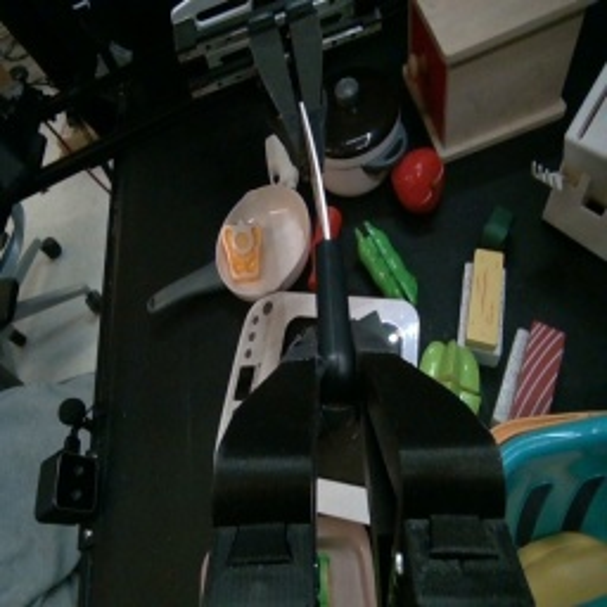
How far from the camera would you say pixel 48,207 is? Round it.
The range from the camera to pixel 48,207 is 207 cm.
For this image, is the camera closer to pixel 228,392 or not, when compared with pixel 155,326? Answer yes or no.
Yes
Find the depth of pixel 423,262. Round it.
The range from the camera to pixel 423,262 is 41 cm.
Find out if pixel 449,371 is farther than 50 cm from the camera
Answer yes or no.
No
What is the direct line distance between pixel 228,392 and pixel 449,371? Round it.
The estimated distance from pixel 449,371 to pixel 228,392 is 21 cm.
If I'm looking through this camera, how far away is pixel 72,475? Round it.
From the lens, pixel 72,475 is about 37 cm away.
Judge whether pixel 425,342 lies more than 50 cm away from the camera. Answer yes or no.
No
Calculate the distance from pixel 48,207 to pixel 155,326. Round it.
The Euclidean distance from pixel 48,207 to pixel 155,326 measures 208 cm.
